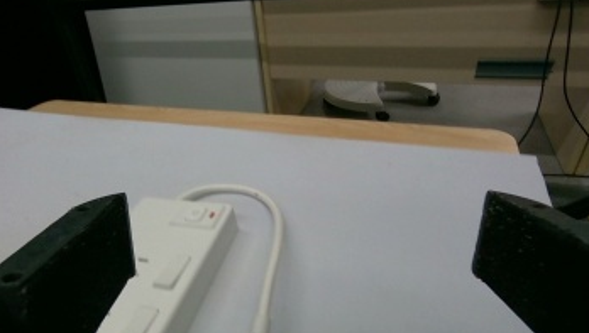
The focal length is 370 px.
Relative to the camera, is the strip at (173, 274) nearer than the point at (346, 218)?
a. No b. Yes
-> b. Yes
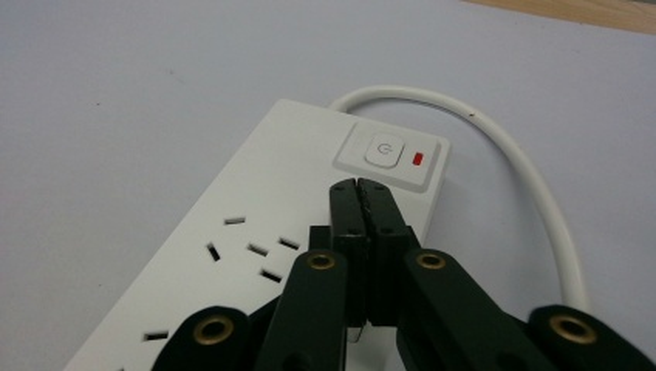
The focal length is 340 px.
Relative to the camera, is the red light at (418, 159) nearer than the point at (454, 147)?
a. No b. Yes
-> b. Yes
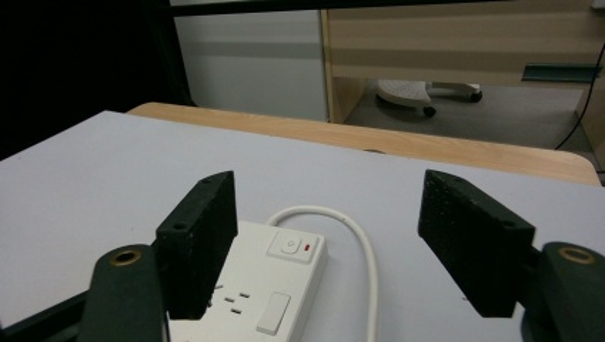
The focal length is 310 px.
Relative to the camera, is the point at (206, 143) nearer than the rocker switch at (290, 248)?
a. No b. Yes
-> a. No
